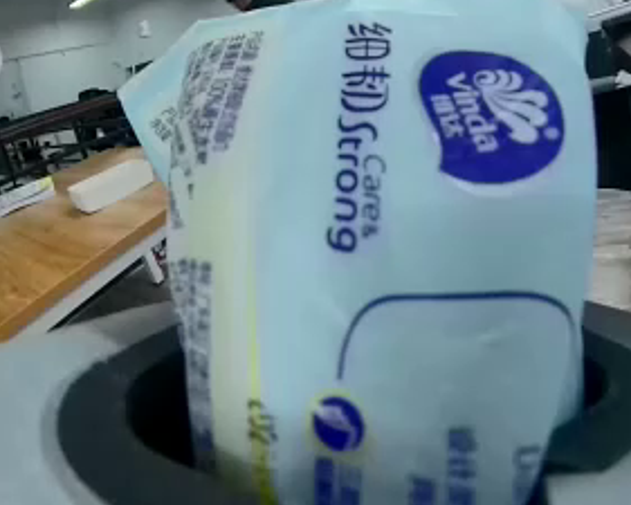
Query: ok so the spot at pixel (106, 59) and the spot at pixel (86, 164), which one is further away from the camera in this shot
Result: The spot at pixel (106, 59)
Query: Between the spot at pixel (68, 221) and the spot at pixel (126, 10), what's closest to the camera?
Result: The spot at pixel (68, 221)
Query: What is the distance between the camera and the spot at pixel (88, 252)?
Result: 0.67 m
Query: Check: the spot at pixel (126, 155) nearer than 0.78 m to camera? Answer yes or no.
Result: No
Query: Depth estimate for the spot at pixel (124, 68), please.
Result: 6.36 m
